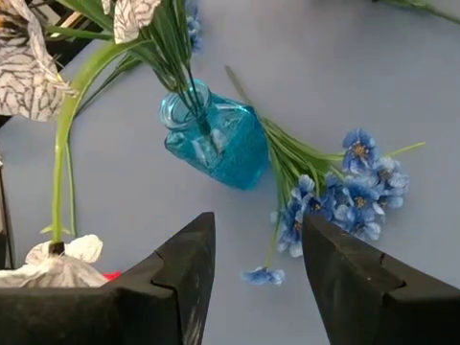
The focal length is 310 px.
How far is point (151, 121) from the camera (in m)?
0.444
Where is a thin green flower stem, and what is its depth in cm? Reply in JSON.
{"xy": [400, 151], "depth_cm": 28.5}
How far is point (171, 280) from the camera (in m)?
0.061
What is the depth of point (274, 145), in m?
0.312
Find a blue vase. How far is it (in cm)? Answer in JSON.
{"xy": [217, 139], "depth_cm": 26.2}
